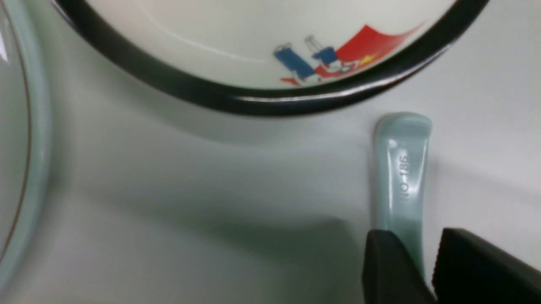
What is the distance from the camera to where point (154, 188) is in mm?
135

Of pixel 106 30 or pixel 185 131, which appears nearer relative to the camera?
pixel 106 30

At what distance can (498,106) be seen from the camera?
0.452 ft

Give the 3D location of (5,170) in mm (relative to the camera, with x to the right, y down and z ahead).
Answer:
(-85, 4, 119)

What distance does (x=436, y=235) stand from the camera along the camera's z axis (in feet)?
0.453

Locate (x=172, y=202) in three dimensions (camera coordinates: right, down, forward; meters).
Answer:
(-0.037, 0.015, 0.135)

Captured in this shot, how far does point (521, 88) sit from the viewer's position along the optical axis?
0.452 feet

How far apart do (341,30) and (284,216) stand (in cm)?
6.6

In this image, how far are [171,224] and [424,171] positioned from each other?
9.1 centimetres

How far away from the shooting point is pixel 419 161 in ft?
0.439

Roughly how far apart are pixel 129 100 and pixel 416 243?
11.2 centimetres

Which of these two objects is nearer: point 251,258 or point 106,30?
point 106,30

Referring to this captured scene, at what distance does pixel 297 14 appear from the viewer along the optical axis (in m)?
0.127

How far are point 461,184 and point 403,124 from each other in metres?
0.031

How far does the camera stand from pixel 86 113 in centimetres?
13.4

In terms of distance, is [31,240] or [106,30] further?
[31,240]

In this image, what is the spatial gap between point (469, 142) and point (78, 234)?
5.58 inches

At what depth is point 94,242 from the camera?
0.135 m

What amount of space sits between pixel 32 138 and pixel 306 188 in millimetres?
89

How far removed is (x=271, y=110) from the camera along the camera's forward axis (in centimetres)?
8.9

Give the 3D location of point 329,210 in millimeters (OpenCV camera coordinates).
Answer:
(18, 18, 137)
